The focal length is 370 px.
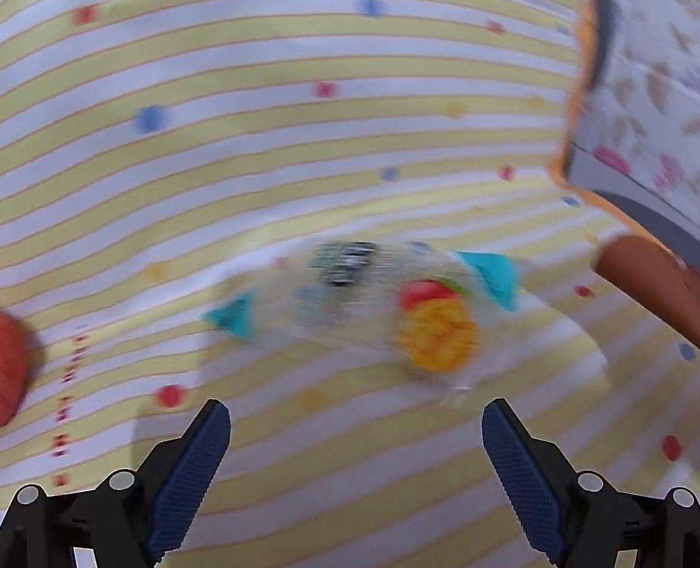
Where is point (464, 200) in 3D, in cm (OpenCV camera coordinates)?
(9.3, -6.9, 28.6)

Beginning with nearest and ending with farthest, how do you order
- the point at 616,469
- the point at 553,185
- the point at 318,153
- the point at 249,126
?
the point at 616,469 → the point at 249,126 → the point at 318,153 → the point at 553,185

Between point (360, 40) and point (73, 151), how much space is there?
0.167 metres

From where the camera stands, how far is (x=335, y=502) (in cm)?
12.7

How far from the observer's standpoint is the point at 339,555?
0.110m

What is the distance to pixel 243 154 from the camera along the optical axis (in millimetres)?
194

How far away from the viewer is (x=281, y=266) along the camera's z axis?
0.238 m

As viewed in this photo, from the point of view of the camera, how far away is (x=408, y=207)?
0.271 metres

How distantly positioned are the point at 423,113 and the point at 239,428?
0.218 metres

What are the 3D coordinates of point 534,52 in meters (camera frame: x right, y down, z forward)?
(0.145, -0.188, 0.224)

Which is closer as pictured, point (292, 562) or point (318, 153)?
point (292, 562)

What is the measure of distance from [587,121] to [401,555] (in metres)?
0.632

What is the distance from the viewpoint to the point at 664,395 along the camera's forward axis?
150mm

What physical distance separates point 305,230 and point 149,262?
106 millimetres

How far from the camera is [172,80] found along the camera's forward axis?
0.148 meters

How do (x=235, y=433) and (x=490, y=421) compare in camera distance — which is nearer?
(x=490, y=421)

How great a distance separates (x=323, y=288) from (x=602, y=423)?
0.578 ft

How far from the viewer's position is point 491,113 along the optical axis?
24.6 centimetres

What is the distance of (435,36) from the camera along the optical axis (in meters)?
0.194

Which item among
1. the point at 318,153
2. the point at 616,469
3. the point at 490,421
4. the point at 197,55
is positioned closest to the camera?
the point at 490,421

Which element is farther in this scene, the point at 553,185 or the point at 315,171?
the point at 553,185

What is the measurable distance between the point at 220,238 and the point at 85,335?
4.70 inches

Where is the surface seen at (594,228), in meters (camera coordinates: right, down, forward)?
(0.208, -0.051, 0.263)
